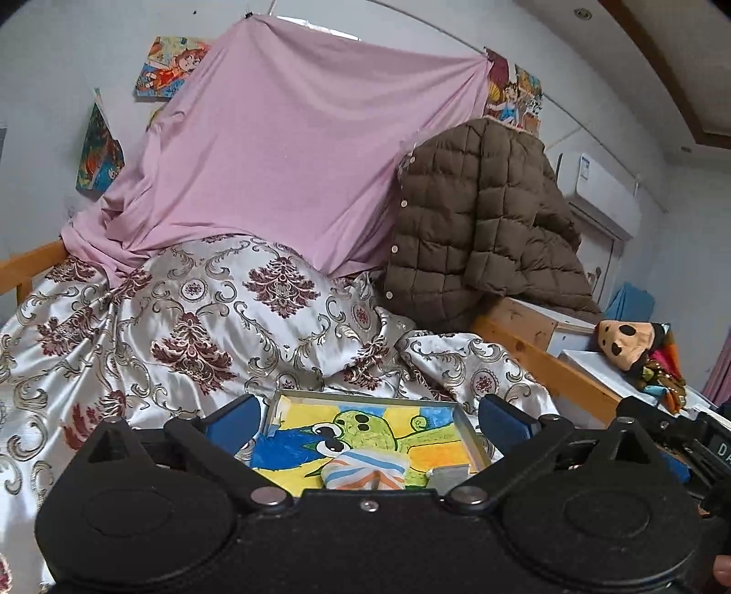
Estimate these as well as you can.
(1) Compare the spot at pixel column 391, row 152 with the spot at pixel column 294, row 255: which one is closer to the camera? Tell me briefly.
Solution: The spot at pixel column 294, row 255, it seems.
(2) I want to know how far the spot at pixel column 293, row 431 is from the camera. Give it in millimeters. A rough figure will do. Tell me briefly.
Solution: Approximately 560 millimetres.
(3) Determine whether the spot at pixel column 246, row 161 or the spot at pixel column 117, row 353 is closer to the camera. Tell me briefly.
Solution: The spot at pixel column 117, row 353, it seems.
